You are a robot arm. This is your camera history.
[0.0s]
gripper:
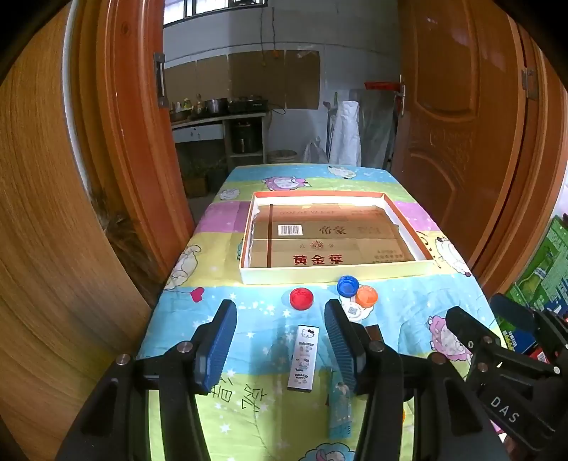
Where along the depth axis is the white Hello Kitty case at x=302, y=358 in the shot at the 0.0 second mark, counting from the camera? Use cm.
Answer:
~21.0 centimeters.
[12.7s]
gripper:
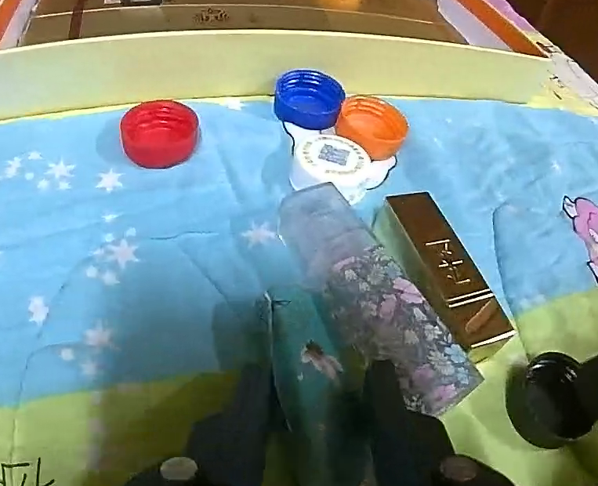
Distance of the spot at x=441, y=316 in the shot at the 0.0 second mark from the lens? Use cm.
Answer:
~24.0 centimeters.
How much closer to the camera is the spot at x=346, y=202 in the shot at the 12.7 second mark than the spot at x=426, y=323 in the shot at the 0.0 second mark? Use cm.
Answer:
7.9 centimeters.
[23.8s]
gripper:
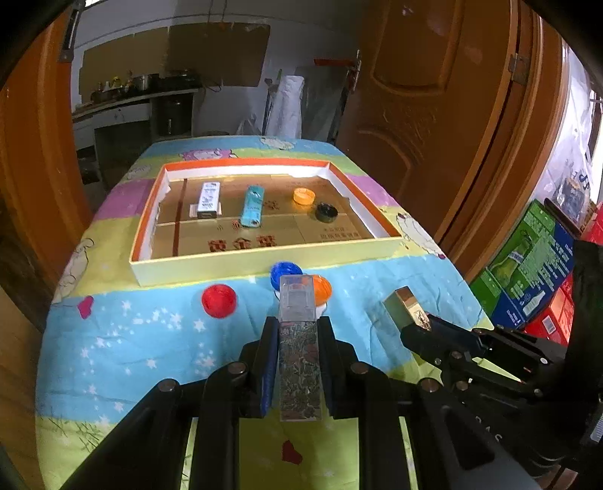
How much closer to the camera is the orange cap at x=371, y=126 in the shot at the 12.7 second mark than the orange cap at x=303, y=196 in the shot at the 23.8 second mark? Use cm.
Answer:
12.1 centimeters.
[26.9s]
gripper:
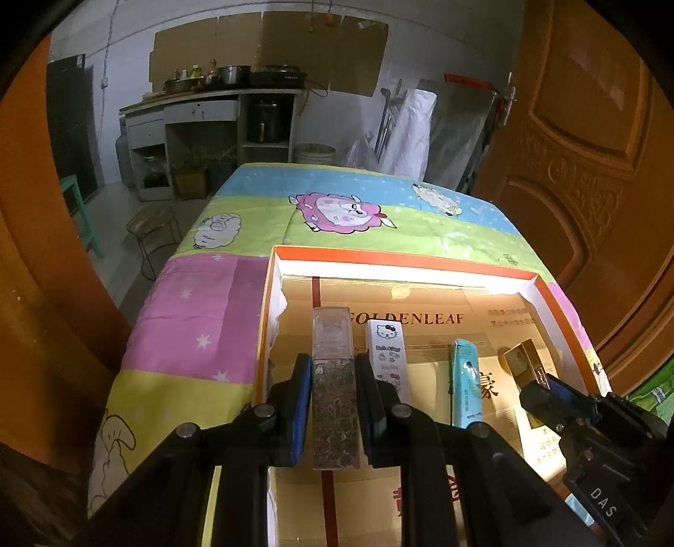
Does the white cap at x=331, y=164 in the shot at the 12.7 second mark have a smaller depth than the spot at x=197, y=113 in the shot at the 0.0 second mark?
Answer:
Yes.
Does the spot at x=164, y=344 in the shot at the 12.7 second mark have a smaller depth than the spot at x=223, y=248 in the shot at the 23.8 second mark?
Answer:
Yes.
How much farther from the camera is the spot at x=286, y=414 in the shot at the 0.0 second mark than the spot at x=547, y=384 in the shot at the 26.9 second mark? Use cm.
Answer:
5.1 centimeters.
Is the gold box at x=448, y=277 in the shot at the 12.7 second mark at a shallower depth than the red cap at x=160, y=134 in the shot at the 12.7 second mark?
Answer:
Yes.
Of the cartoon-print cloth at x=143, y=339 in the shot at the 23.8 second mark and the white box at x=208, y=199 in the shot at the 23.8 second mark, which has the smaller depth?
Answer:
The cartoon-print cloth.
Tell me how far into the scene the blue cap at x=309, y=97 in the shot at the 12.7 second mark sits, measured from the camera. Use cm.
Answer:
~20.4 centimeters.
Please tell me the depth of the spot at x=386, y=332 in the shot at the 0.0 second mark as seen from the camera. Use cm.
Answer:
~23.5 centimeters.
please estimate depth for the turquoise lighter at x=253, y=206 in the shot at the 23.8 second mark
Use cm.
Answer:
~27.6 centimeters.
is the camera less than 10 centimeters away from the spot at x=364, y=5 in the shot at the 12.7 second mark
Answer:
No.
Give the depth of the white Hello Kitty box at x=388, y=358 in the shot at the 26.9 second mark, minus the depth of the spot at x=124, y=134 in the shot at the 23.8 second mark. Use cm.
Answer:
-103.3 centimeters.
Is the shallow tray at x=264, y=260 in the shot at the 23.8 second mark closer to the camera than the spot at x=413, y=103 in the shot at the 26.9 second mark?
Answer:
Yes.
